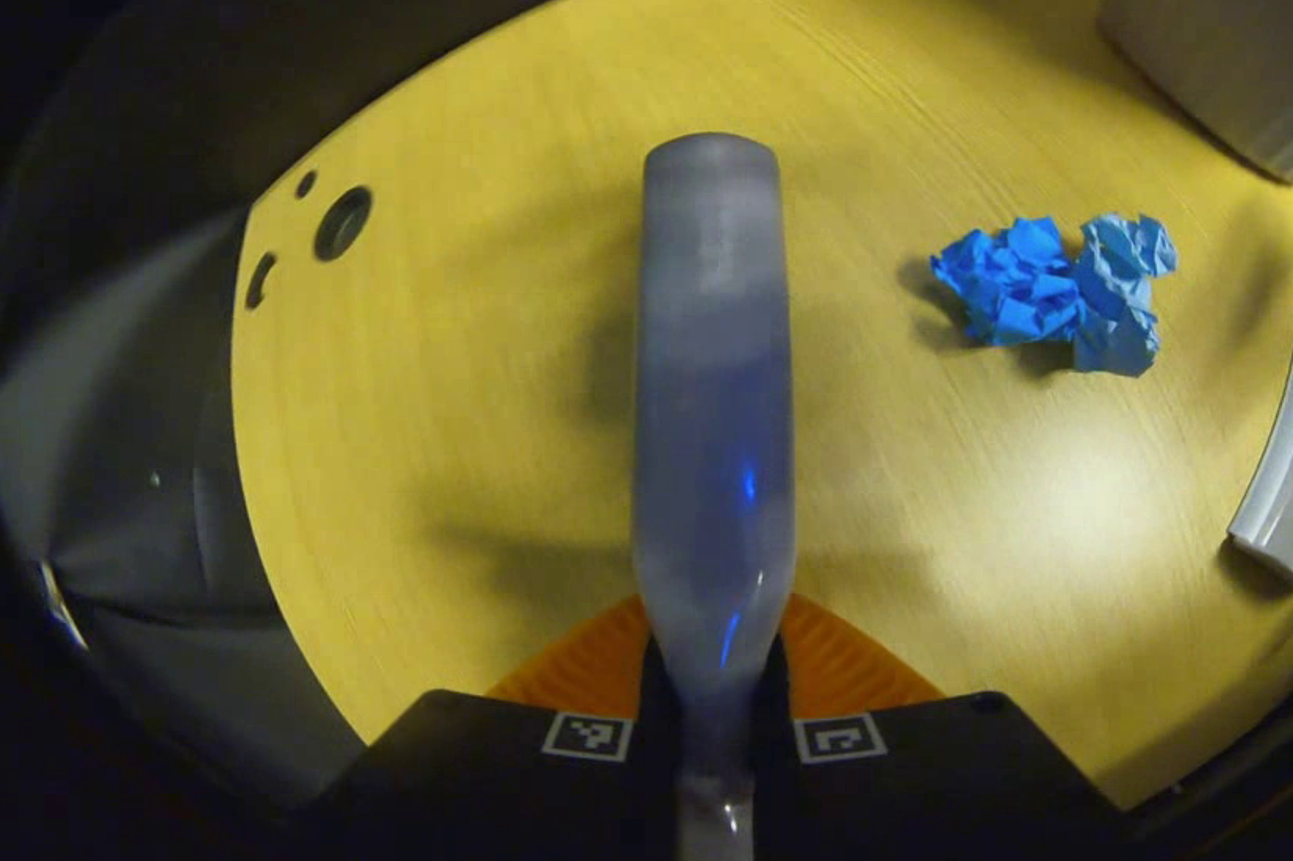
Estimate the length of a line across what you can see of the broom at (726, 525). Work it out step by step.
True span: about 3.3 cm
Edges: (634, 527), (794, 525)
Apparent span = sqrt((794 - 634)^2 + (527 - 525)^2) = 160 px
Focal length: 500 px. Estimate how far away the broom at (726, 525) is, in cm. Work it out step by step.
Depth = focal length * true span / apparent span = 500 * 3.3 / 160 = 10.3 cm
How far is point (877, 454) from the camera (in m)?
0.139
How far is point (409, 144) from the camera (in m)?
0.222
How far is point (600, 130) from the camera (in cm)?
19.0
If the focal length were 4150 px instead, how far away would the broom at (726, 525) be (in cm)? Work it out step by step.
Depth = focal length * true span / apparent span = 4150 * 3.3 / 160 = 85.6 cm
